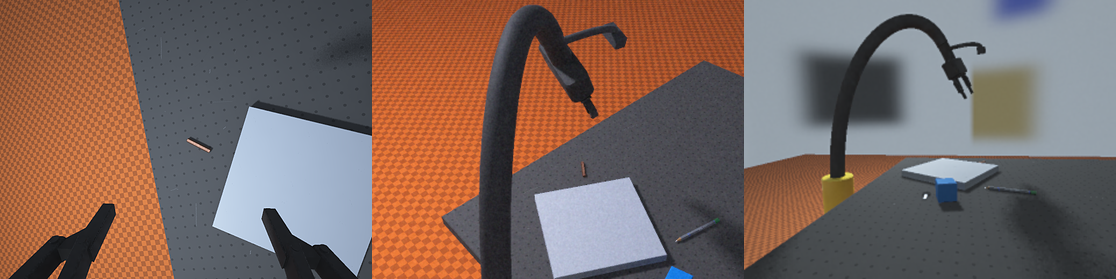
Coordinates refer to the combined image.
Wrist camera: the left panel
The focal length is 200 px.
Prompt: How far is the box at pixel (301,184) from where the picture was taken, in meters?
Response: It's about 0.339 meters away.

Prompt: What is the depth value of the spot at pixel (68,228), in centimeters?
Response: The spot at pixel (68,228) sits about 149.0 centimeters away.

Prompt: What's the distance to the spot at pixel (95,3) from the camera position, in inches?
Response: Somewhere near 55.9 inches.

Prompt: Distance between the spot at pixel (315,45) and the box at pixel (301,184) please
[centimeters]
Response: roughly 24.6 centimeters

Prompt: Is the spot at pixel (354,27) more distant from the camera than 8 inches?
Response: Yep.

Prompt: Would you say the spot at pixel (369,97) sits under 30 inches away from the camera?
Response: Yep.

